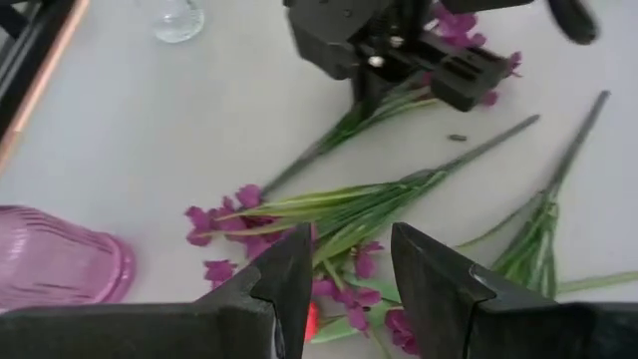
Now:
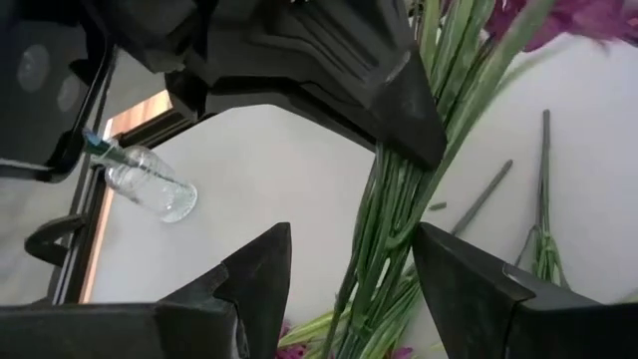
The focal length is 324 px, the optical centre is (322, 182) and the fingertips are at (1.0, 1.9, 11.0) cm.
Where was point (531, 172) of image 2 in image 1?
[562, 141]
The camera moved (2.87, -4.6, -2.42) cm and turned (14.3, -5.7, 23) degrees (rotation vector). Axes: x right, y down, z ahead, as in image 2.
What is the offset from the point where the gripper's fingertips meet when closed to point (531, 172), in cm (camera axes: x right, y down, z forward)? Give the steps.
In image 1: (562, 141)
Lens distortion: small
With the camera's turn undone = (562, 141) rotated by (-14.3, 5.7, -23) degrees = (583, 119)
Disparity in y = 119 - 172 = -53 px
Pixels from centre = 119 - 182 = -63 px
Depth = (focal length × move down - pixels from centre × move ahead) / disparity = (324 × (-4.6) - (-63) × (-2.42)) / (-53) = (-1490.4 - 152.46) / (-53) = -1642.86 / (-53) = 31.0 cm
Right of the camera ≈ 20.3 cm
Down from the camera ≈ -1.0 cm
Offset = (right, down, depth) - fingertips = (20.3, -1.0, 31.0) - (1.0, 1.9, 11.0) = (19.3, -2.9, 20.0) cm
Would closing now pinch that exact spot? no
